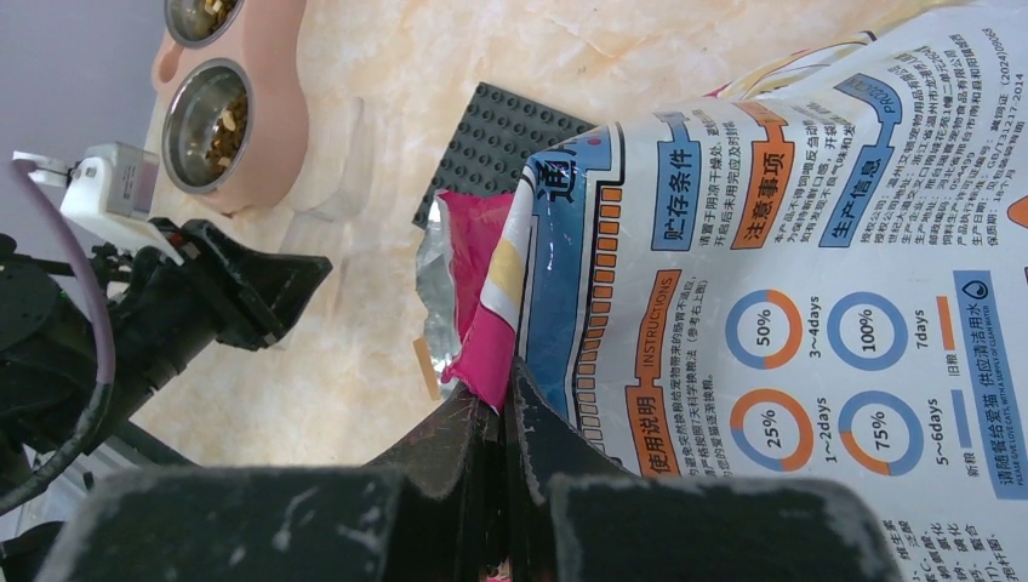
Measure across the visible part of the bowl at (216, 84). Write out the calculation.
True span ≈ 13.3 cm
Opposite edges: (186, 191), (230, 60)
Apparent span = sqrt((230 - 186)^2 + (191 - 60)^2) = 138 px
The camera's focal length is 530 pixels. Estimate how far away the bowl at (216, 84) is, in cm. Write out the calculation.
Distance from the camera = focal length * true span / apparent span = 530 * 13.3 / 138 = 51.1 cm
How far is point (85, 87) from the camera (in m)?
0.61
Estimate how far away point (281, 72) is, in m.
0.51
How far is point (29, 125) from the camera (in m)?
0.57
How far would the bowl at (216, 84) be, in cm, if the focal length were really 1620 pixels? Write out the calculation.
Distance from the camera = focal length * true span / apparent span = 1620 * 13.3 / 138 = 156.1 cm
